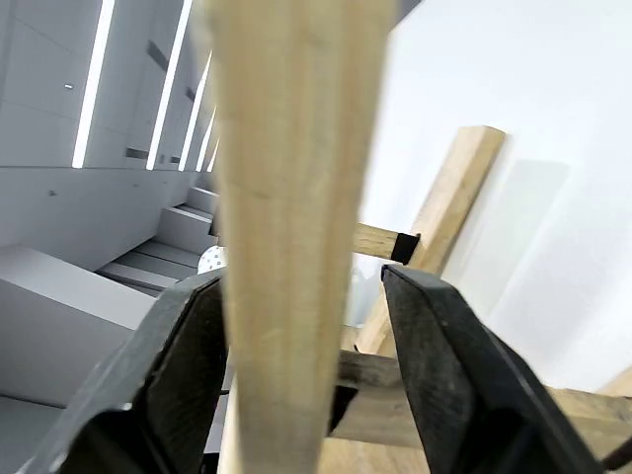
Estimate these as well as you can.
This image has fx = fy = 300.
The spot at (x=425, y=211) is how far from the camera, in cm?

27.9 centimetres

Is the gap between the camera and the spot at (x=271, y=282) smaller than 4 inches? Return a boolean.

true

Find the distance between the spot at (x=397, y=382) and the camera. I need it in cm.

8.7 centimetres

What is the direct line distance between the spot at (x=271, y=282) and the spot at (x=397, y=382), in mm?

53 millimetres

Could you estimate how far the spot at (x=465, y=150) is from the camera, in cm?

25.0 centimetres

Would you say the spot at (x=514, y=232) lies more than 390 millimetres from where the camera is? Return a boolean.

false

